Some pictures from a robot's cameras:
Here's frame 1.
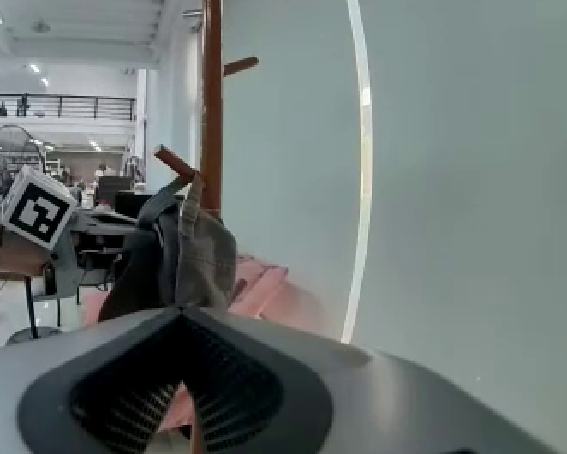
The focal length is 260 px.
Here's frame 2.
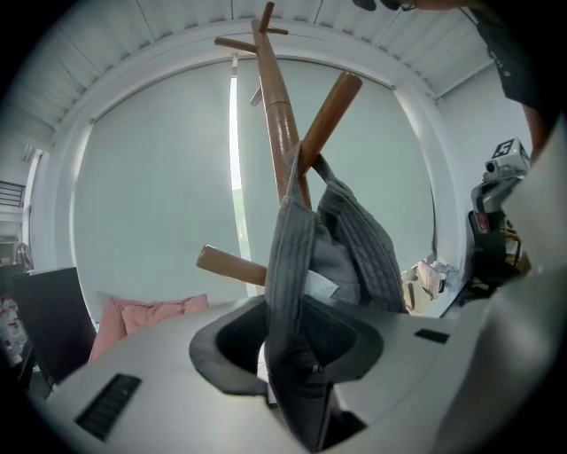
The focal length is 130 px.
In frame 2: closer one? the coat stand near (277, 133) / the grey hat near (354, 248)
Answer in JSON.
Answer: {"result": "grey hat"}
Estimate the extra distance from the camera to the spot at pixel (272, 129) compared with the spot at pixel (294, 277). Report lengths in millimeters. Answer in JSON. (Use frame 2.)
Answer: {"result_mm": 34}
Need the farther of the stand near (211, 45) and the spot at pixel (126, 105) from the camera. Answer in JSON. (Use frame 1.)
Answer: {"result": "spot at pixel (126, 105)"}
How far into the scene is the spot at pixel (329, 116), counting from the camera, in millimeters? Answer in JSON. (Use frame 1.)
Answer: {"result_mm": 878}
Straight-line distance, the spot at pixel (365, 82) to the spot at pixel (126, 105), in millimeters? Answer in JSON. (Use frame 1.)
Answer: {"result_mm": 3881}
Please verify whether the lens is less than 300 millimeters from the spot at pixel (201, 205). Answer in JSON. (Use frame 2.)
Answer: {"result": false}
